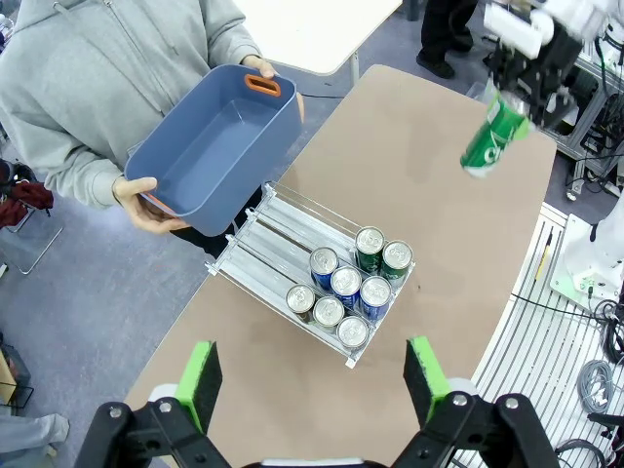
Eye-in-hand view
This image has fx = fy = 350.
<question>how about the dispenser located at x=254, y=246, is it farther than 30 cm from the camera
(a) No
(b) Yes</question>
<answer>b</answer>
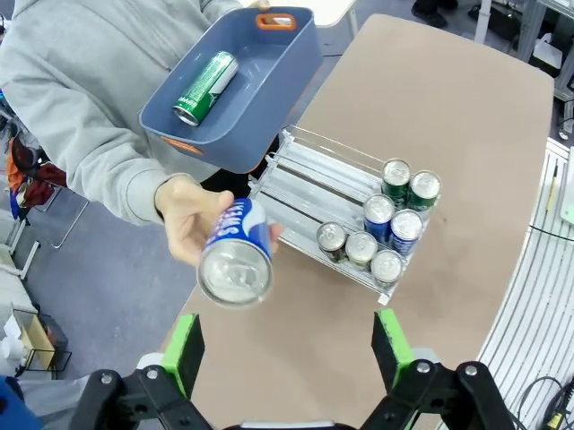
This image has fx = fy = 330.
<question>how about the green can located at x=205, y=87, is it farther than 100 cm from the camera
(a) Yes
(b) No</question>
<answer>b</answer>
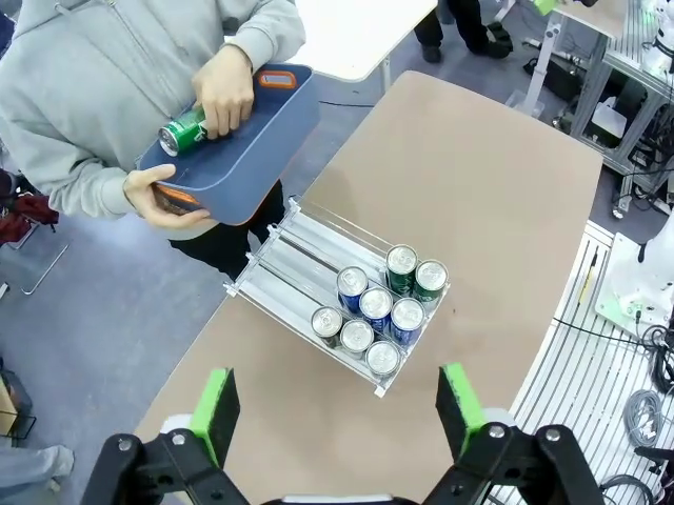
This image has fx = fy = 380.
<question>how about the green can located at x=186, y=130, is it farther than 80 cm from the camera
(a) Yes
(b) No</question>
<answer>b</answer>
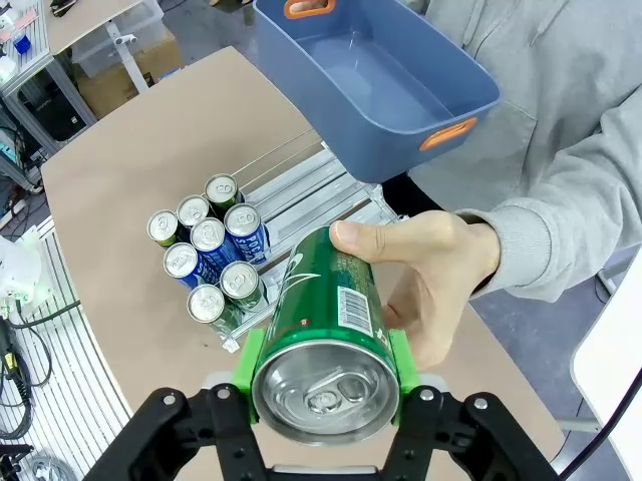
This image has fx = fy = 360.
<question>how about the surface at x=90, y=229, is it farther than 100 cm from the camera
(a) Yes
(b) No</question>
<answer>b</answer>
